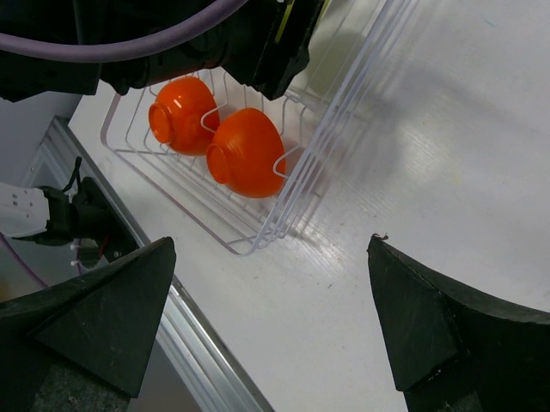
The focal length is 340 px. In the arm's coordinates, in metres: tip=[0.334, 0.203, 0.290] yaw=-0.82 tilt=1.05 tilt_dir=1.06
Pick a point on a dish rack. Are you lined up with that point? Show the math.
Dish rack: pixel (314, 105)
Spot straight below the gripper: (392, 241)
Error right in the image ≈ -0.095 m
Error up in the image ≈ 0.180 m
Image right, in the arm's axes = (cos(yaw), sin(yaw)) = (cos(-0.82), sin(-0.82)) = (0.682, -0.731)
Image up, in the arm's axes = (-sin(yaw), cos(yaw)) = (0.731, 0.682)
Move = error right · image right + error up · image up = -0.095 · (0.682, -0.731) + 0.180 · (0.731, 0.682) = (0.067, 0.192) m
Goal = tip + move = (0.334, 0.203) + (0.067, 0.192) = (0.401, 0.395) m
Length of the move = √(0.067² + 0.192²) = 0.203 m
Lined up (within 0.02 m)? 0.203 ≥ 0.02, so no
